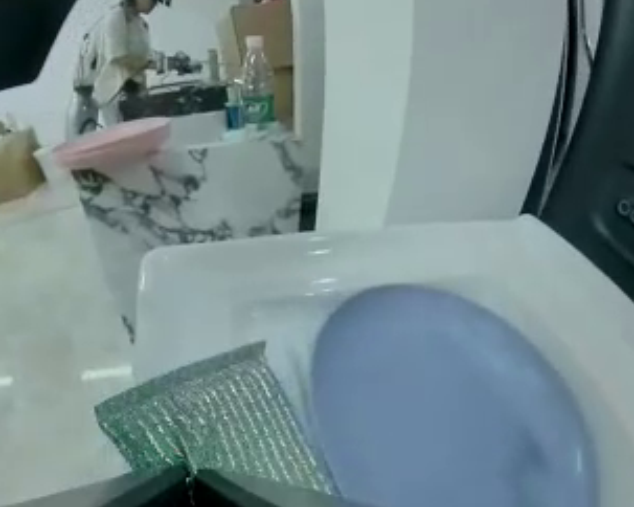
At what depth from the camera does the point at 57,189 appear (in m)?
2.400

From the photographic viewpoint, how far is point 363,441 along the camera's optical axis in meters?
0.208

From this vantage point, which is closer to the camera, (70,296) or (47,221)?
(70,296)

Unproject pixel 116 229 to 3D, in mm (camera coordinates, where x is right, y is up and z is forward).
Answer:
(-401, 64, 565)

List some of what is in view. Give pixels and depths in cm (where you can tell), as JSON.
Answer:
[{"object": "scrubber", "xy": [212, 413]}, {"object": "plate", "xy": [450, 426], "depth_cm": 23.8}]

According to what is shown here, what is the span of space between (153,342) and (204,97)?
1.333 m

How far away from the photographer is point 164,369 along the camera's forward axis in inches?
7.02

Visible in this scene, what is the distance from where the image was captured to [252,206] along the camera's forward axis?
659 mm

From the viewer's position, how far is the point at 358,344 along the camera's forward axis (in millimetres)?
269

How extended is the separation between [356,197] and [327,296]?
8.32 inches

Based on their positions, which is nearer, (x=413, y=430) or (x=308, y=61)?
(x=413, y=430)

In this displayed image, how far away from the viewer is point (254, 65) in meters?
0.590

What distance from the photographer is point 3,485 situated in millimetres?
485

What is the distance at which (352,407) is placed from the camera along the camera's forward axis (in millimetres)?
226

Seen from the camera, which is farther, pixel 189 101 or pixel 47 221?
pixel 47 221

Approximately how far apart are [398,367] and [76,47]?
3839 mm

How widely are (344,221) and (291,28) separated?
3.586 feet

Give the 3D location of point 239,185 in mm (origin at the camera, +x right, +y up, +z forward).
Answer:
(-147, 138, 626)
